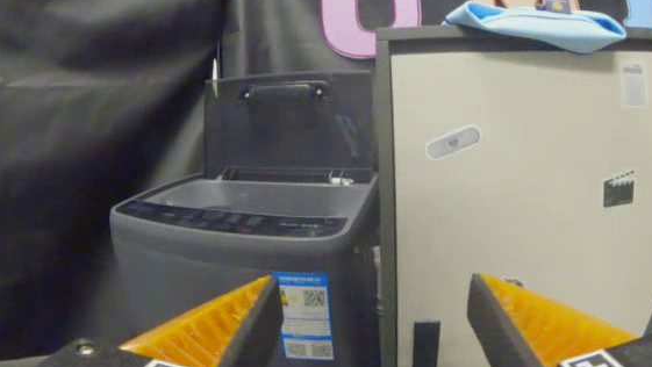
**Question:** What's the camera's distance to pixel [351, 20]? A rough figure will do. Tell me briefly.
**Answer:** The depth is 854 mm.

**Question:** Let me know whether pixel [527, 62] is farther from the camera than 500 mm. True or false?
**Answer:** false

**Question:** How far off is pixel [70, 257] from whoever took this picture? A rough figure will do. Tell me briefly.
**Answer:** Its depth is about 673 mm.

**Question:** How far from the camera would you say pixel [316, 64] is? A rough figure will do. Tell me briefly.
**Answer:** I'd estimate 902 mm.

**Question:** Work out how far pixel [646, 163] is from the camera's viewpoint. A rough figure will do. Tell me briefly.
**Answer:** Depth: 313 mm.

